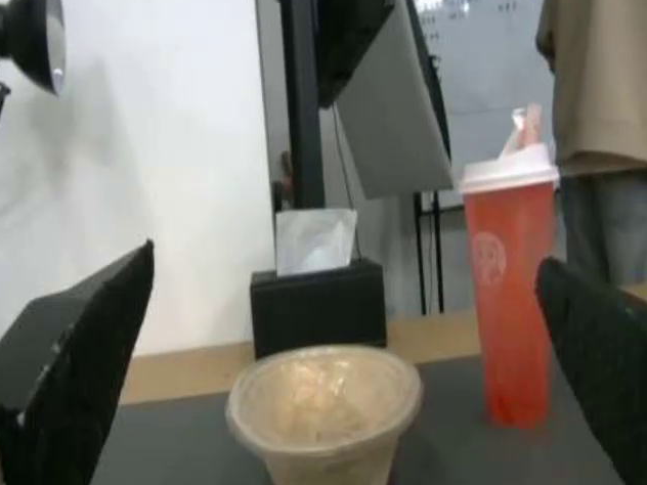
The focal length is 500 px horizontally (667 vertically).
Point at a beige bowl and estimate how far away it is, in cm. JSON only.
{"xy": [325, 412], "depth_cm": 45.7}
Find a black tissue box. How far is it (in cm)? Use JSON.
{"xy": [328, 307], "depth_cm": 72.5}
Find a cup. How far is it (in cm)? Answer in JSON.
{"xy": [509, 192], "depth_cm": 42.3}
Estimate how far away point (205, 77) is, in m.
0.851
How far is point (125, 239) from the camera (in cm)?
86.7
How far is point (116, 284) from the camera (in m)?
0.107
